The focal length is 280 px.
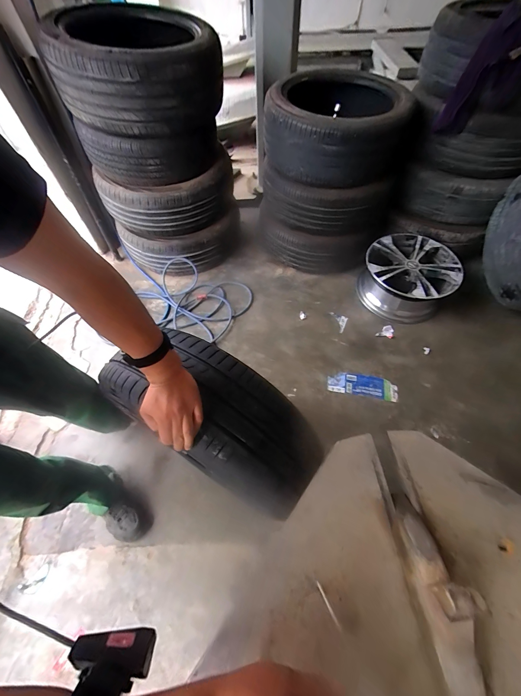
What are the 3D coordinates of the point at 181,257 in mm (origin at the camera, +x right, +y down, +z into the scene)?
(-387, -442, 1365)

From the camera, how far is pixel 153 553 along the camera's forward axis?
2.896 ft

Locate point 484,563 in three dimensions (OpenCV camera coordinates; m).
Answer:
(0.275, 0.264, 0.343)

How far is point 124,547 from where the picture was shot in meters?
0.900

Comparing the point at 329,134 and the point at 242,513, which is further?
the point at 329,134

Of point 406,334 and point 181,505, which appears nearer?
point 181,505

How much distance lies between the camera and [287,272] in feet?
4.884

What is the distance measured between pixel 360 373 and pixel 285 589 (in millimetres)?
984

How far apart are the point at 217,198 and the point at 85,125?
53.0cm

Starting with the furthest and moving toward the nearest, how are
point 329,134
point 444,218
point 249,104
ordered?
point 249,104
point 444,218
point 329,134

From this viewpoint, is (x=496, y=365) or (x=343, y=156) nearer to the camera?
(x=343, y=156)

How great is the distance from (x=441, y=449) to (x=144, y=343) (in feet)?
1.532

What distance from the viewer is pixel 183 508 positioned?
94.4cm

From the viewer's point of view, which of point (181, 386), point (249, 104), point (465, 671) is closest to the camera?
point (465, 671)

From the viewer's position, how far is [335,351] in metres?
1.264

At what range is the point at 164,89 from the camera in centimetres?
92.5

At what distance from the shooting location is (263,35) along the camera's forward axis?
50.54 inches

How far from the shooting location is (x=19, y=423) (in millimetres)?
1056

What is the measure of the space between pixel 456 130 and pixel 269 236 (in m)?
0.856

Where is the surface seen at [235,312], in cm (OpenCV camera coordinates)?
(-12.2, -17.2, 136.7)

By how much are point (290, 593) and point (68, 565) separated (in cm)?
92.4

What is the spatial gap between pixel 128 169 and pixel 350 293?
1.108 metres

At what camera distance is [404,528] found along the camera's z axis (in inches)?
14.01
